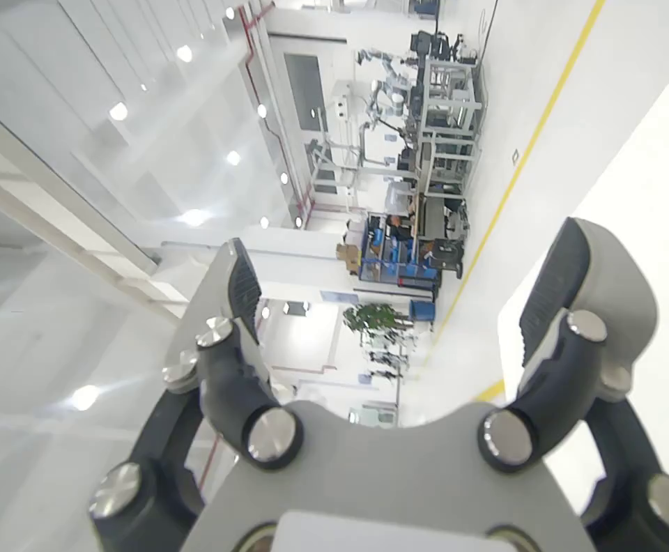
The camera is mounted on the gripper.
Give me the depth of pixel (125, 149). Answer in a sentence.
Pixel (125, 149) has a depth from the camera of 345.2 cm.
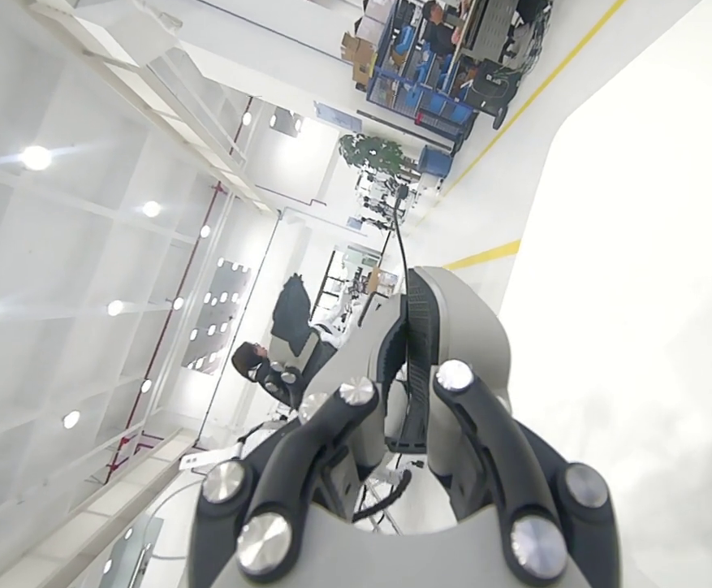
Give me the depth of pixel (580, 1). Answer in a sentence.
Pixel (580, 1) has a depth from the camera of 242.7 cm.
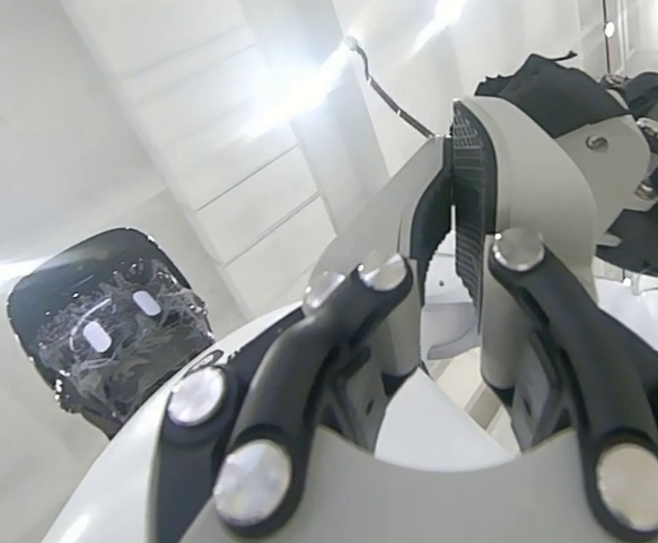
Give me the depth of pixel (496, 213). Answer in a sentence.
Pixel (496, 213) has a depth from the camera of 9.7 cm.
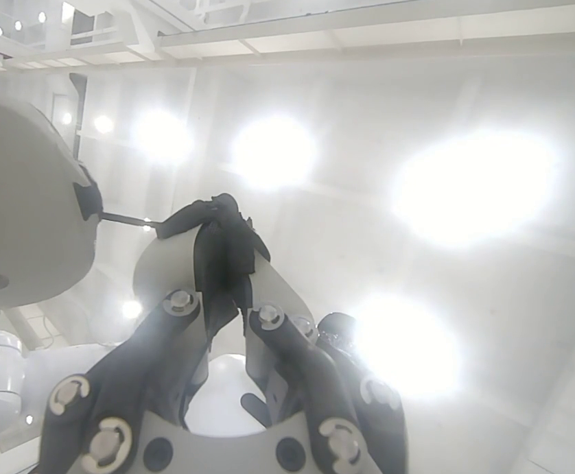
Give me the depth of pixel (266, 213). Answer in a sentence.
Pixel (266, 213) has a depth from the camera of 516.2 cm.
